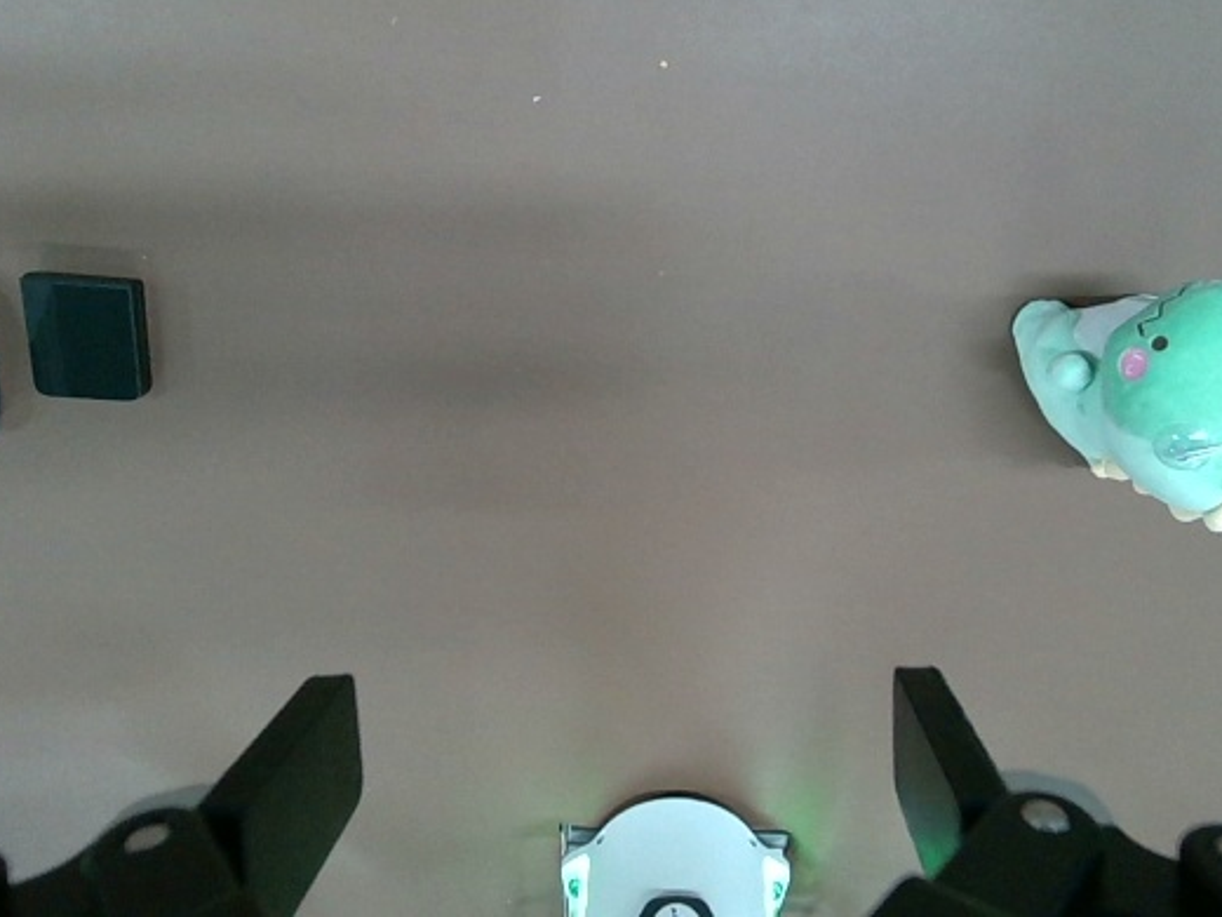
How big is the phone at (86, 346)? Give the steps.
Actual span ≈ 8.4 cm
Endpoints: (86, 276), (86, 398)
Span in pixels = 398 - 276 = 122 px
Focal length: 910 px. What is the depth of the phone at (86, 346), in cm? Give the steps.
Depth = focal length · actual span / span in pixels = 910 · 8.4 / 122 = 62.7 cm
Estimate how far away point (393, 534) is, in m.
0.663
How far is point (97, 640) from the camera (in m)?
0.687
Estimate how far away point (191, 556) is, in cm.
66.7
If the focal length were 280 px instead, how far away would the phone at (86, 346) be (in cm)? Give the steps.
Depth = focal length · actual span / span in pixels = 280 · 8.4 / 122 = 19.3 cm
